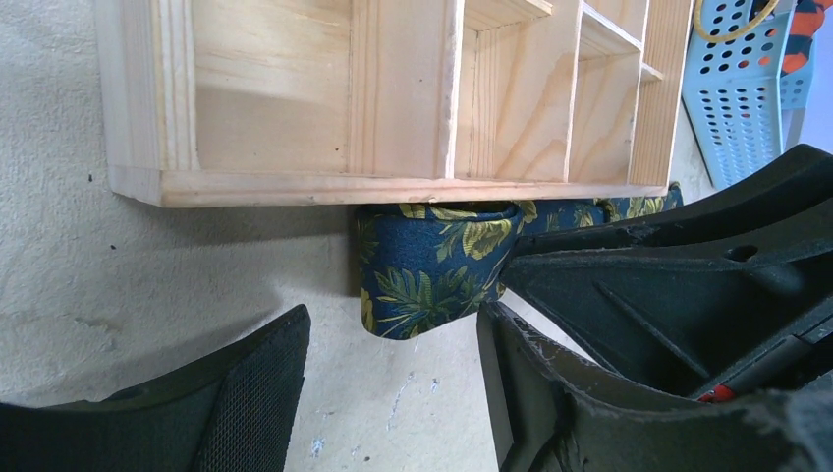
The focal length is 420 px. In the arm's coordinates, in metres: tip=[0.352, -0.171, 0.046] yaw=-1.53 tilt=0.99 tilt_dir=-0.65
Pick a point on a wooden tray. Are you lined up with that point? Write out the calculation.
Wooden tray: pixel (287, 102)
Spot straight below the gripper: (400, 311)
Offset right in the image ≈ -0.024 m
Offset up in the image ≈ 0.072 m
Image right, in the arm's axes = (cos(yaw), sin(yaw)) = (cos(-1.53), sin(-1.53)) = (0.041, -0.999)
Image up, in the arm's axes = (-sin(yaw), cos(yaw)) = (0.999, 0.041)
Move = offset right · image right + offset up · image up = -0.024 · (0.041, -0.999) + 0.072 · (0.999, 0.041) = (0.071, 0.027) m
Target = tip + move = (0.352, -0.171) + (0.071, 0.027) = (0.423, -0.144) m
Distance to move = √(0.071² + 0.027²) = 0.076 m
Lined up (within 0.02 m)? 0.076 ≥ 0.02, so no
